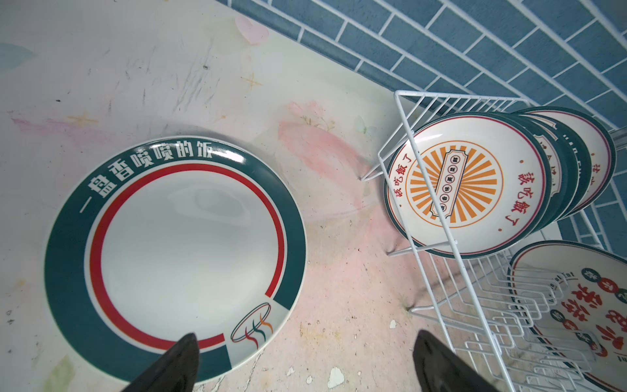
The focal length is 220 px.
### distance from camera to the sunburst plate at (465, 183)? Measure in inches. Digits only.
11.8

### What's the lateral misalignment of the sunburst plate at (465, 183) relative to the jaws? Measure in inches. Digits only. Count left as positive.
-8.7

